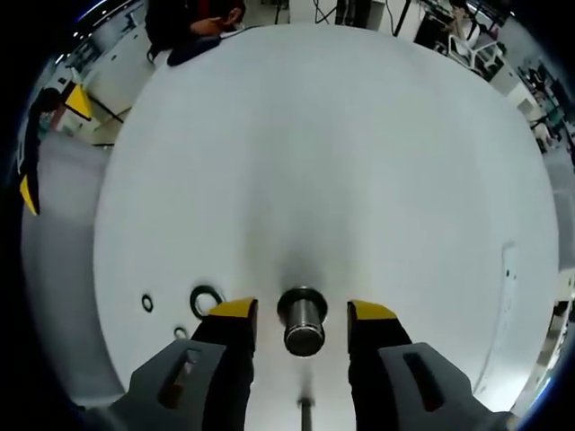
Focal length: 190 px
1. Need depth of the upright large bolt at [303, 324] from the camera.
7.6cm
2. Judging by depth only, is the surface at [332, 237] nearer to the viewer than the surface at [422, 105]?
yep
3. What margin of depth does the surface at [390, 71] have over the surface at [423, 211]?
3.9cm
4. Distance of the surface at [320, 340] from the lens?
7.2cm
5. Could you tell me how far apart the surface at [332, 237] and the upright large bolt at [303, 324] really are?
8.5cm
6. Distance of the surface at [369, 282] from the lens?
14.1cm
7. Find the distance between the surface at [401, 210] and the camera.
15.1cm
